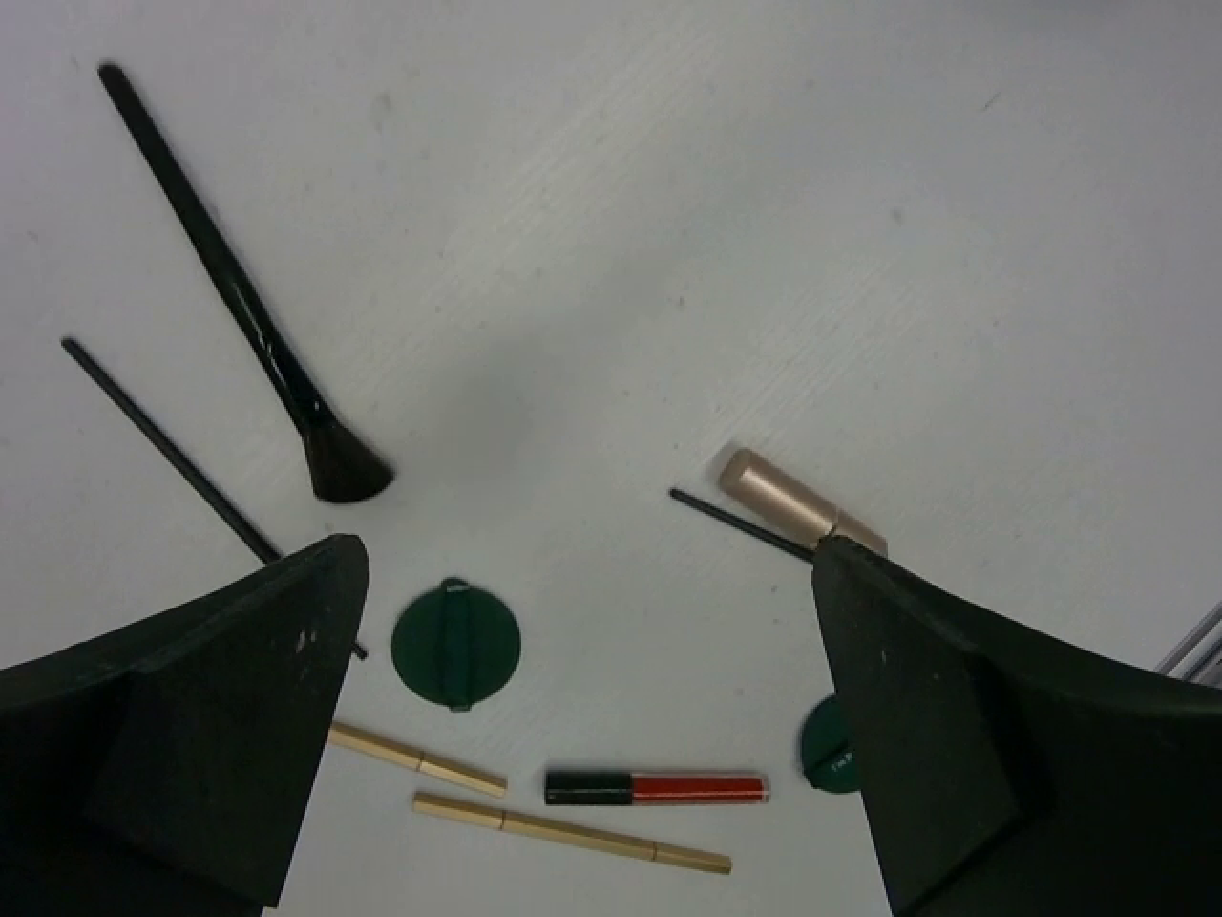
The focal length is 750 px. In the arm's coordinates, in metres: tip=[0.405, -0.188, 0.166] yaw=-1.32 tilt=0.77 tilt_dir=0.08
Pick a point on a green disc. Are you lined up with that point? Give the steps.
Green disc: at (455, 644)
Spot straight below the gripper: (539, 458)
Gap right in the picture ≈ -0.036 m
Gap up in the picture ≈ -0.076 m
Picture right, in the arm's axes = (cos(yaw), sin(yaw)) = (cos(-1.32), sin(-1.32)) = (0.248, -0.969)
Picture up, in the arm's axes = (-sin(yaw), cos(yaw)) = (0.969, 0.248)
Move = gap right · picture right + gap up · picture up = -0.036 · (0.248, -0.969) + (-0.076) · (0.969, 0.248) = (-0.083, 0.016) m
Goal = tip + move = (0.405, -0.188) + (-0.083, 0.016) = (0.322, -0.172) m
Length of the move = √((-0.083)² + 0.016²) = 0.085 m
Lined up (within 0.02 m)? 0.085 ≥ 0.02, so no
